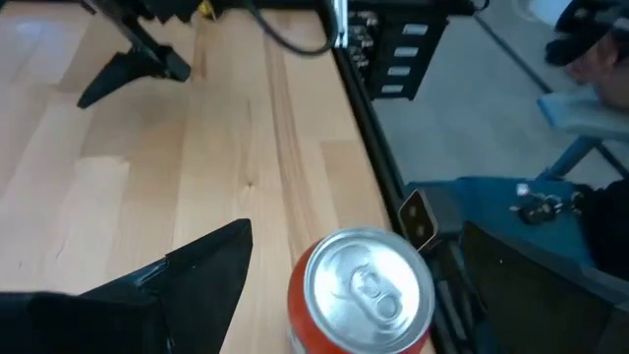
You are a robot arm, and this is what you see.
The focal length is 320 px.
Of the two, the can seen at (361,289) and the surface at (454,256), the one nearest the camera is the can seen at (361,289).
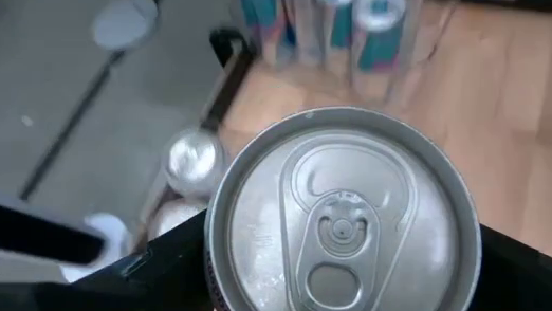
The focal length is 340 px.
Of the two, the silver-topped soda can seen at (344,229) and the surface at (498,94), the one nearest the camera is the silver-topped soda can seen at (344,229).
